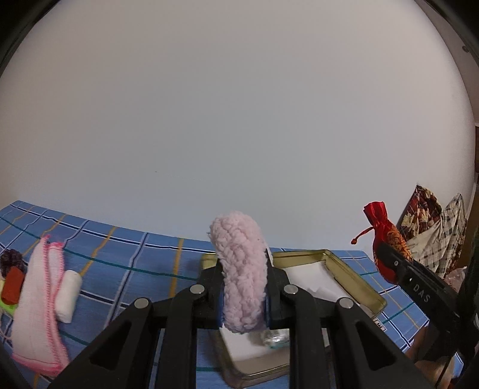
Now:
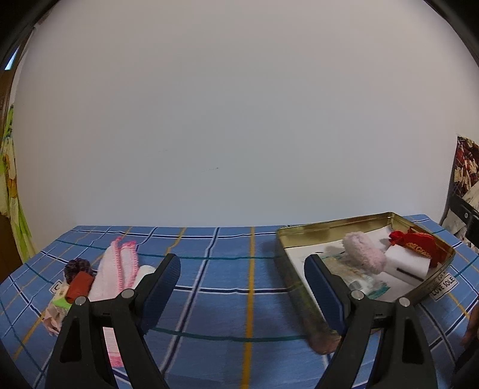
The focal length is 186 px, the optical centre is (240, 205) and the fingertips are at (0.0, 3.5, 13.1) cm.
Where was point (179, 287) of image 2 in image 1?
[101, 298]
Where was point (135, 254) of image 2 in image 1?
[62, 256]
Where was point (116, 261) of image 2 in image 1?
[43, 262]
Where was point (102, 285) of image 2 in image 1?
[31, 288]
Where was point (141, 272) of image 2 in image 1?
[66, 278]
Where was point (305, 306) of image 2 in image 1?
[220, 344]
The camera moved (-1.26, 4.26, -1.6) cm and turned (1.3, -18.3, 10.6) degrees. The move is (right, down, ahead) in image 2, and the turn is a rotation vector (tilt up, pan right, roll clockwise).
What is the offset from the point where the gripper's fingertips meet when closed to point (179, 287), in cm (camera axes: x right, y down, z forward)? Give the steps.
Same point in image 1: (101, 298)
Lens distortion: too large to triangulate
Depth ≈ 23.5 cm
Right of the camera ≈ -8.7 cm
Down from the camera ≈ 11.6 cm
Offset = (right, down, depth) - fingertips = (-8.7, 11.6, 23.5) - (0.0, 3.5, 13.1) = (-8.7, 8.1, 10.4) cm
Between the fingers? no
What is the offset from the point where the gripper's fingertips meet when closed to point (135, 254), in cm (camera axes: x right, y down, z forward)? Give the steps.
Same point in image 1: (62, 256)
Lens distortion: too large to triangulate
Depth ≈ 24.3 cm
Right of the camera ≈ -16.0 cm
Down from the camera ≈ 7.4 cm
Offset = (right, down, depth) - fingertips = (-16.0, 7.4, 24.3) - (0.0, 3.5, 13.1) = (-16.0, 3.9, 11.2) cm
Between the fingers? no
